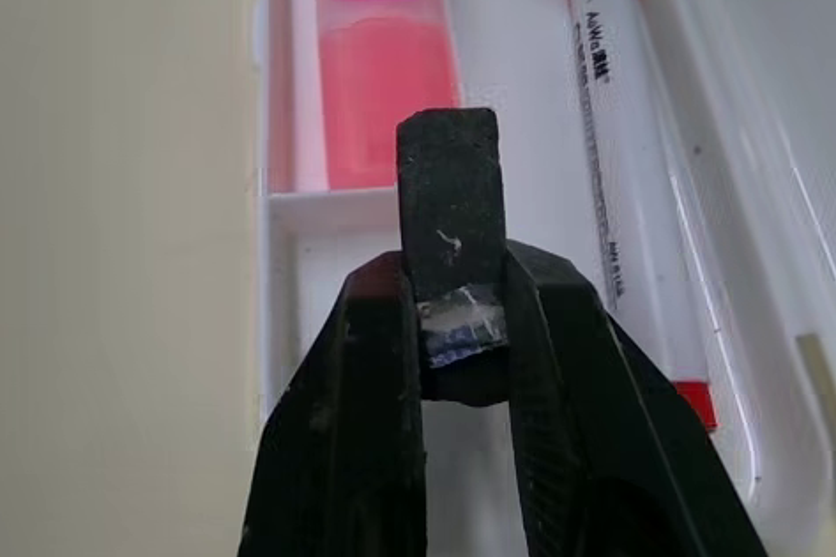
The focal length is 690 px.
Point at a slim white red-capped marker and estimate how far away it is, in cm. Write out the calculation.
Position in the image: (647, 289)
Endpoints: (591, 162), (663, 149)
Apparent size = √((663 − 591)² + (162 − 149)²) = 73 px
True size ≈ 1.4 cm
Distance from the camera = focal length × true size / apparent size = 690 × 1.4 / 73 = 13.2 cm
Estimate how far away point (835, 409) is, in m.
0.117
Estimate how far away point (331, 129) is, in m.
0.142
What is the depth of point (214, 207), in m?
0.140
